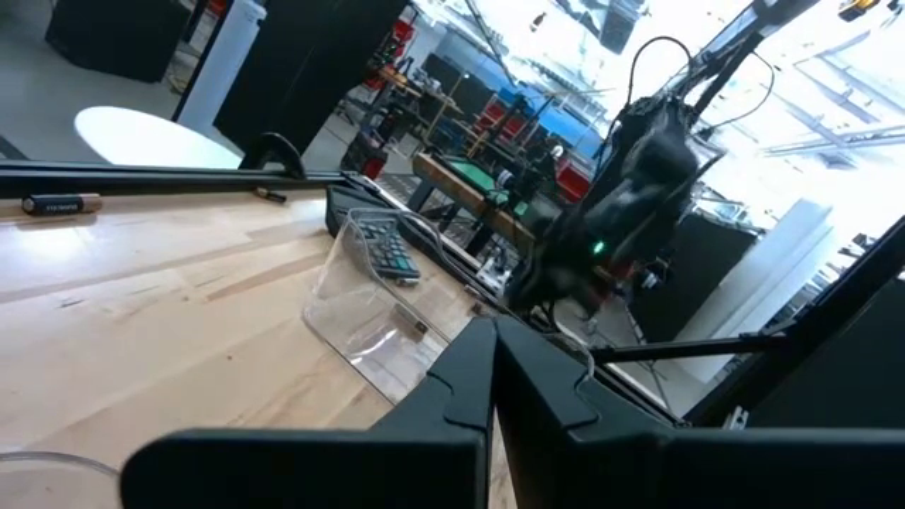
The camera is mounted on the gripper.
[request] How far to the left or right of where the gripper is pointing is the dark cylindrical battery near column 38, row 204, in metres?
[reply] 0.312 metres left
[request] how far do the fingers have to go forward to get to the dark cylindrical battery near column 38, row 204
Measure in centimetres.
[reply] 22.3 centimetres
